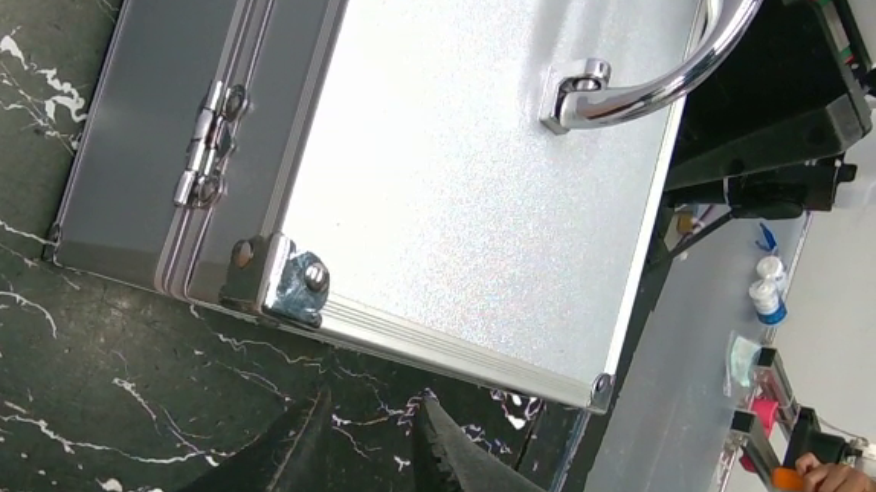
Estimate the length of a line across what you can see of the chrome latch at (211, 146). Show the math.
True size ≈ 3.2 cm
Opposite edges: (194, 206), (230, 86)
Apparent size = √((230 − 194)² + (206 − 86)²) = 125 px
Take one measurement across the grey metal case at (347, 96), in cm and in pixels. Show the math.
True size ≈ 21.3 cm
Opposite edges: (114, 33), (661, 181)
Apparent size = √((661 − 114)² + (181 − 33)²) = 567 px
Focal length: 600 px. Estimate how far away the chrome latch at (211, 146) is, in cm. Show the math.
Distance from the camera = focal length × true size / apparent size = 600 × 3.2 / 125 = 15.4 cm
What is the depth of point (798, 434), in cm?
104.3
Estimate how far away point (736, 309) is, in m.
0.803
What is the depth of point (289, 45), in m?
0.136
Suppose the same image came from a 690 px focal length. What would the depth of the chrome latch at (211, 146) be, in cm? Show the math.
Distance from the camera = focal length × true size / apparent size = 690 × 3.2 / 125 = 17.7 cm
